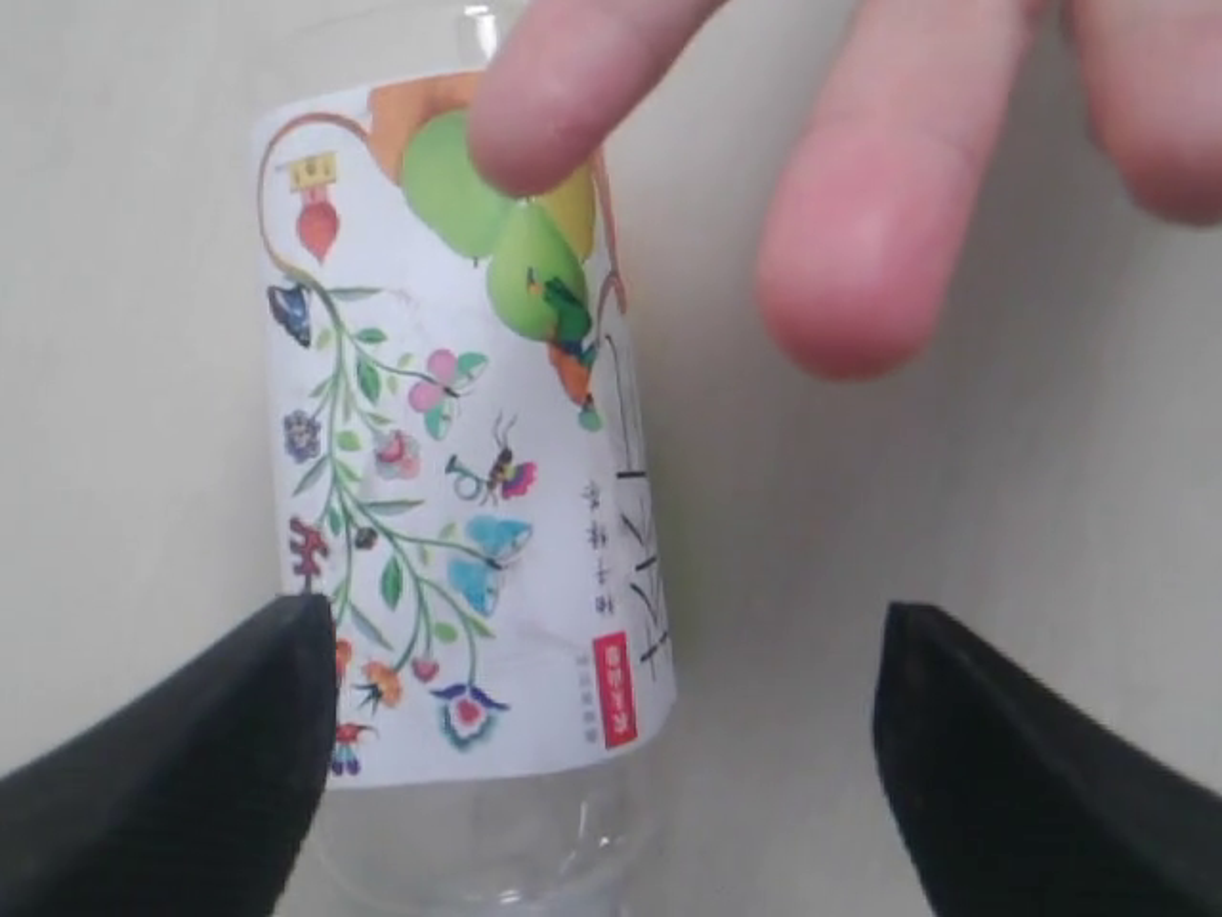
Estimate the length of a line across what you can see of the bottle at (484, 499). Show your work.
Actual size ≈ 6.3 cm
Opposite edges: (277, 528), (648, 478)
Size in the image = √((648 - 277)² + (528 - 478)²) = 374 px
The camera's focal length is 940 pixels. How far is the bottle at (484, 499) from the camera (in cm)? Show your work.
Distance from the camera = focal length · actual size / size in the image = 940 · 6.3 / 374 = 15.8 cm
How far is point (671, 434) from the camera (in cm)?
20.0
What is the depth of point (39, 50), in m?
0.246
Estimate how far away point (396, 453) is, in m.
0.147
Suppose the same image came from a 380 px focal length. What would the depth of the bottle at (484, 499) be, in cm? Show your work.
Distance from the camera = focal length · actual size / size in the image = 380 · 6.3 / 374 = 6.4 cm
